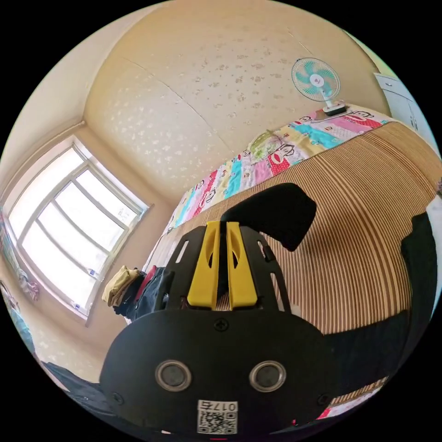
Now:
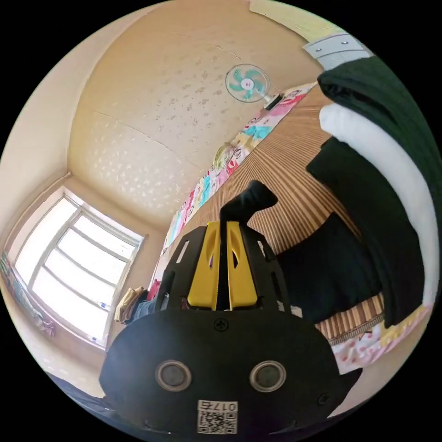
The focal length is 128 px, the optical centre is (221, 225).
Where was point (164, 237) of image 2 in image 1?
[170, 213]
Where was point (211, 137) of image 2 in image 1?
[253, 119]
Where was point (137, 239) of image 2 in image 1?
[142, 206]
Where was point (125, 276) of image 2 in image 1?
[120, 245]
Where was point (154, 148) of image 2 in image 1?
[185, 113]
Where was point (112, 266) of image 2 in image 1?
[108, 230]
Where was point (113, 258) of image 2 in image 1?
[112, 222]
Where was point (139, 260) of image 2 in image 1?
[139, 230]
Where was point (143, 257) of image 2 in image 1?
[144, 228]
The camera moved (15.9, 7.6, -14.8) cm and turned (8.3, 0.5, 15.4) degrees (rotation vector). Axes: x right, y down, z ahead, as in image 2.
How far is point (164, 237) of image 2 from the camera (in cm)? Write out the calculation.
In image 1: (170, 213)
Lens distortion: small
With the camera's turn undone = (170, 213) rotated by (-8.3, -0.5, -15.4) degrees = (170, 246)
Disparity in y = 246 - 237 = 9 px, too small to triangulate
Depth: about 218.7 cm
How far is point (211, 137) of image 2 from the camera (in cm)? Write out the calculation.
In image 1: (253, 119)
Lens distortion: too large to triangulate
Depth: about 129.1 cm
